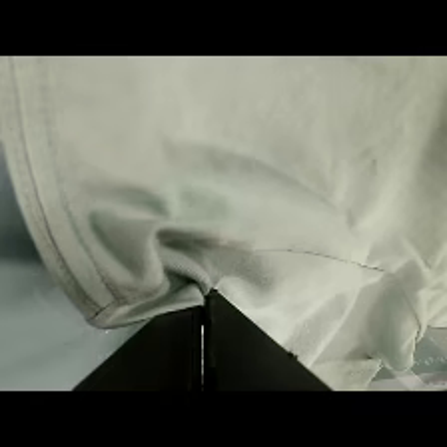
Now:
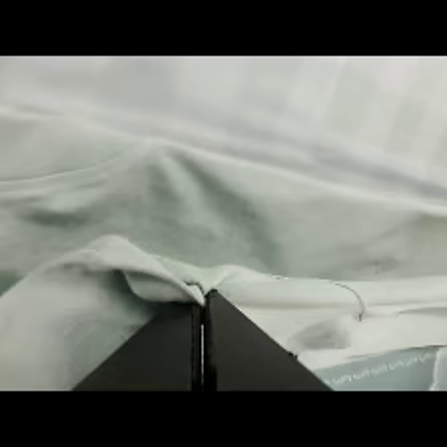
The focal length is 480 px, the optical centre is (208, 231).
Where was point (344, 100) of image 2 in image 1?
out of view
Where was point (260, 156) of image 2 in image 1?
out of view
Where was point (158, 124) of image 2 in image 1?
out of view
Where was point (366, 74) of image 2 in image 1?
out of view
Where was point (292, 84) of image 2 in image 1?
out of view
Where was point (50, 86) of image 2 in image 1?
out of view
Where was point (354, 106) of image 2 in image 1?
out of view
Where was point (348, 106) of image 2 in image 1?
out of view
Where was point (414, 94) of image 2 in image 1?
out of view
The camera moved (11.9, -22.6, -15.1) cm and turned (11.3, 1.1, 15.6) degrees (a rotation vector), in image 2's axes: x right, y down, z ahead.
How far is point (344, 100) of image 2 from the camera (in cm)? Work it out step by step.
Match in image 1: out of view, so can't triangulate
Depth ≈ 32.1 cm
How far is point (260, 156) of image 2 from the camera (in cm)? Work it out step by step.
Match in image 1: out of view, so can't triangulate
Depth ≈ 29.4 cm
